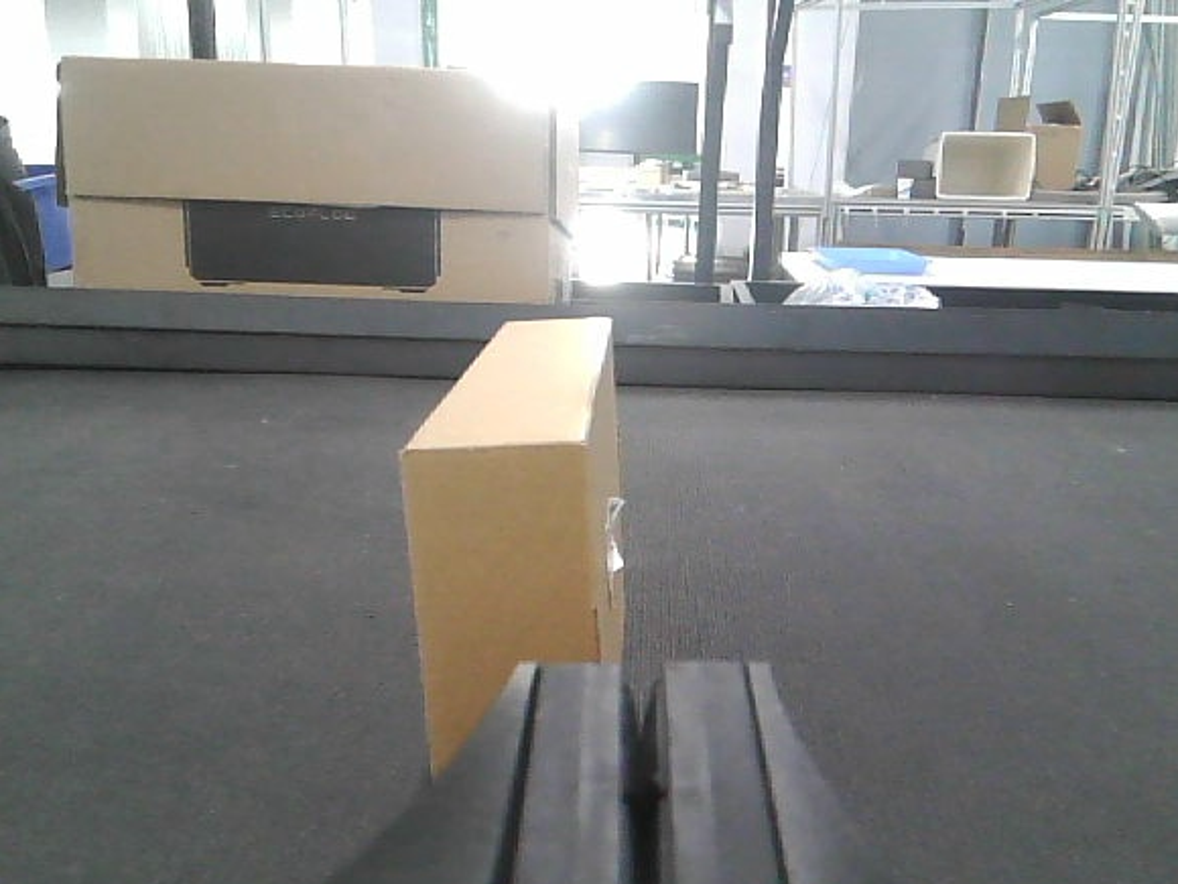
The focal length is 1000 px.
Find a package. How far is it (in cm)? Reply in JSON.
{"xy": [220, 173], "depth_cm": 94.2}
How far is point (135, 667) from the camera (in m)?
0.453
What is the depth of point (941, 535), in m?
0.632
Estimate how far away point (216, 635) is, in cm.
48.2
